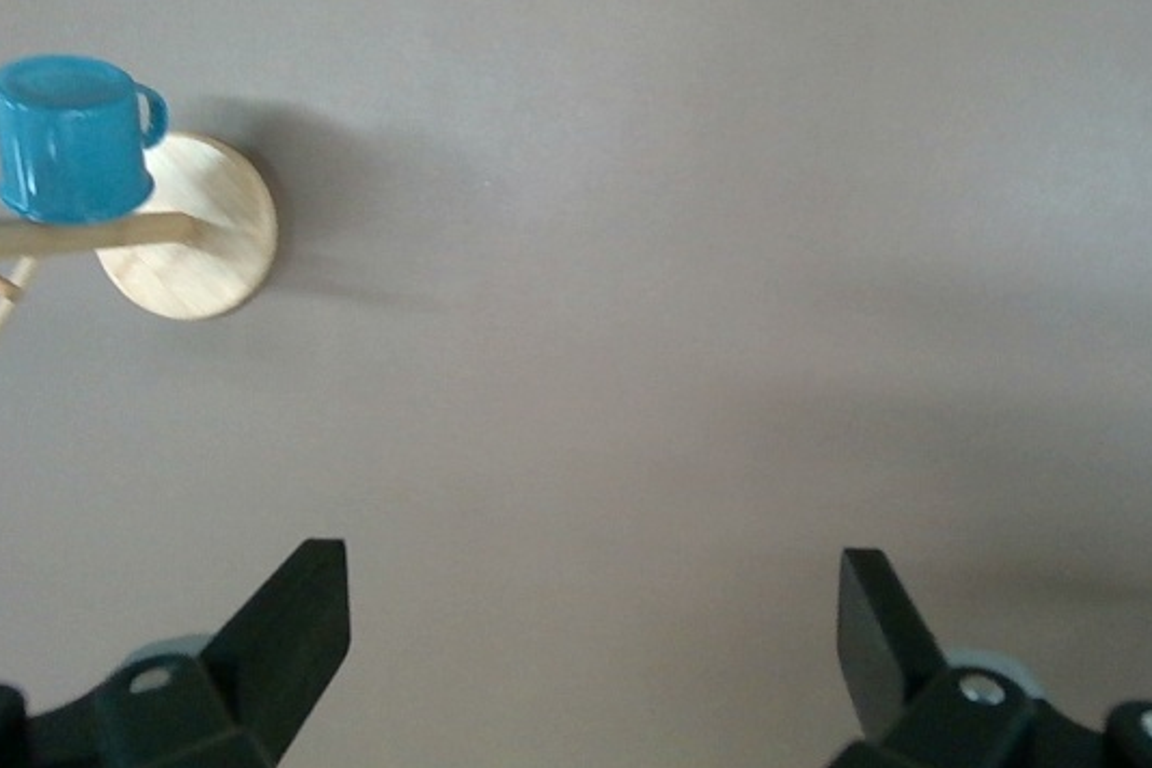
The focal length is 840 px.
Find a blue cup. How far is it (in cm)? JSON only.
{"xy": [67, 113], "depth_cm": 42.4}
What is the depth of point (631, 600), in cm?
59.6
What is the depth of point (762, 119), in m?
0.555
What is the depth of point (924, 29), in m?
0.542
